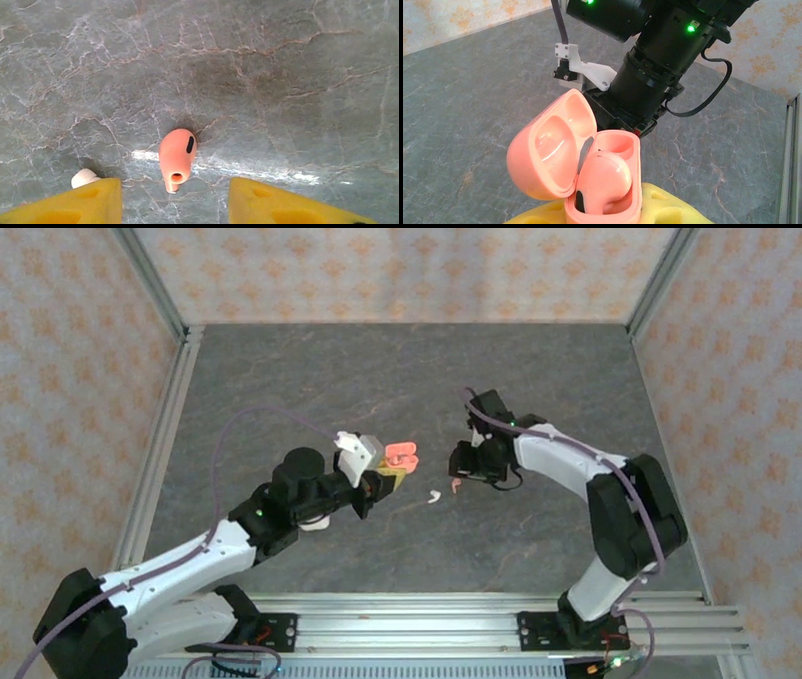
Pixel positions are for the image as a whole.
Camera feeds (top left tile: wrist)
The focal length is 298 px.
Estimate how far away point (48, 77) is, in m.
0.148
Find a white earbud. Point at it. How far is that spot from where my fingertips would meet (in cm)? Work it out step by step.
Where the fingertips would meet: at (175, 191), depth ≈ 9.3 cm
White earbud: at (84, 177), depth ≈ 14.5 cm
Forward = object depth - fingertip depth = 14.5 - 9.3 = 5.2 cm
Right of the fingertips ≈ -4.4 cm
Down from the fingertips ≈ 1.3 cm
Total distance = sqrt(forward^2 + right^2 + down^2) = sqrt(5.2^2 + (-4.4)^2 + 1.3^2) = 6.9 cm
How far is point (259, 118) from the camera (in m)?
0.118
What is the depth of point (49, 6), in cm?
13.8
